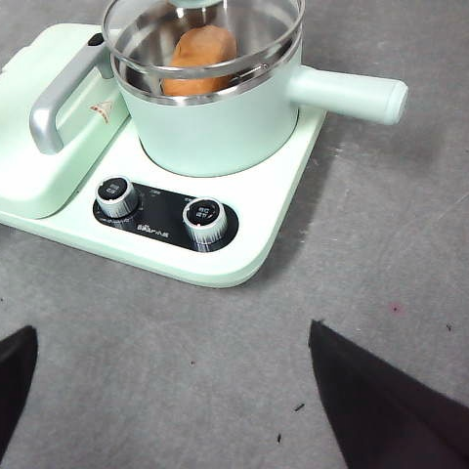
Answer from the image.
does the gripper need to shift right to line up with the lid located at <142, 29>
[a] Yes
[b] No
Answer:
b
does the gripper need to shift right to line up with the orange-brown potato
[a] Yes
[b] No
Answer:
a
Distance from the jaw tips to the lid located at <142, 29> along the approach axis?
[a] 152 centimeters
[b] 32 centimeters
[c] 69 centimeters
[d] 333 centimeters
Answer:
b
What's the approach-axis offset to the orange-brown potato from the fingertips?
[a] 85 centimeters
[b] 145 centimeters
[c] 49 centimeters
[d] 29 centimeters
Answer:
d
